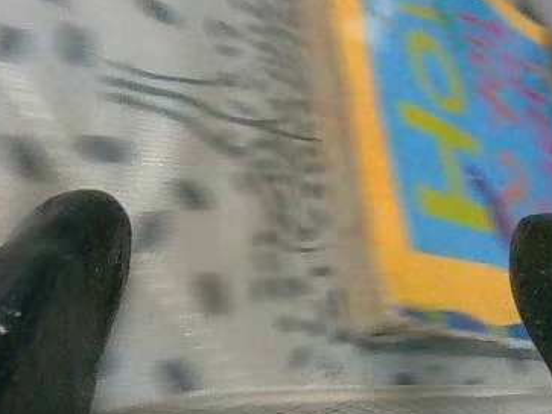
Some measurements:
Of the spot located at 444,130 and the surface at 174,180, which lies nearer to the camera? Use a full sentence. Comparing the spot located at 444,130 and the surface at 174,180, the smaller distance from the camera belongs to the surface at 174,180.
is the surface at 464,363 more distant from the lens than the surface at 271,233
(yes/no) Yes
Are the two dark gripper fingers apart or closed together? They are apart, with a wide gap between them.
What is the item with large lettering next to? It is next to a pale surface covered in dark grey spots.
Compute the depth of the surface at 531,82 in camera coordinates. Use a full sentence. Looking through the camera, the surface at 531,82 is about 270 mm away.
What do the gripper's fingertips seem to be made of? Black rubber or plastic
